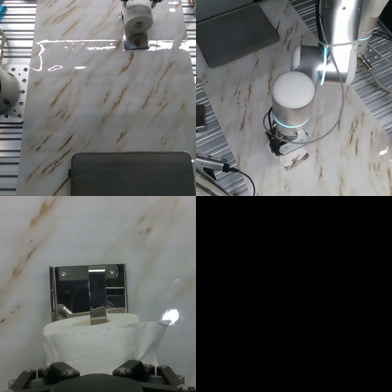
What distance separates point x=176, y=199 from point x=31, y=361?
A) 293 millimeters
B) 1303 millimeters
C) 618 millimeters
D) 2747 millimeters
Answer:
A
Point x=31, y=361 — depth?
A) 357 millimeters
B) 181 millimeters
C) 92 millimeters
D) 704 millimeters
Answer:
A
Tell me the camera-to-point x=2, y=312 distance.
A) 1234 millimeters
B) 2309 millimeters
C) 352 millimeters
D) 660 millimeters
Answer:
C
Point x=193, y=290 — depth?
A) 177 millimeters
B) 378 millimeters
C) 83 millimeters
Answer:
B
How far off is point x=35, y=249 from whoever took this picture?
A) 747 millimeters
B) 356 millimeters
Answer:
B
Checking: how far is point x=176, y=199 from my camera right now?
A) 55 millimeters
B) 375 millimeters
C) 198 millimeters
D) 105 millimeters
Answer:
B
